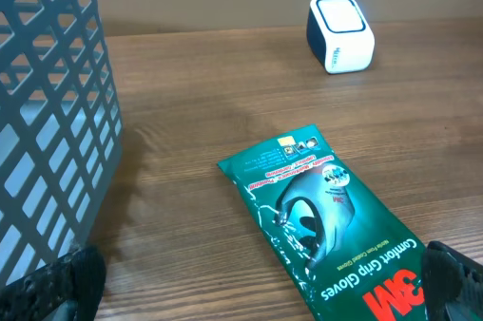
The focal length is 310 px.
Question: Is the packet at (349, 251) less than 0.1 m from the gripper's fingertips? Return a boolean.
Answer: false

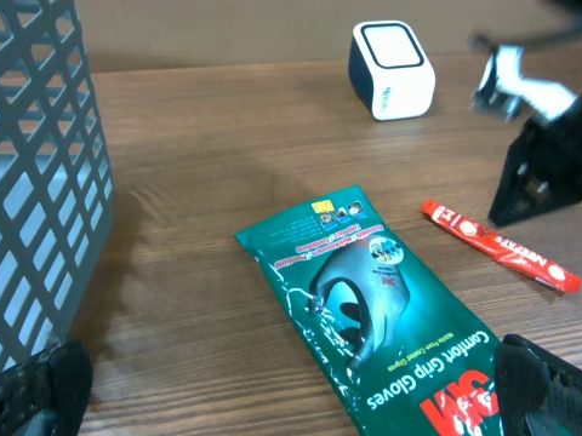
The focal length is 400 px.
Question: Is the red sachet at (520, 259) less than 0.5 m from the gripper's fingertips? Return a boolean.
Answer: true

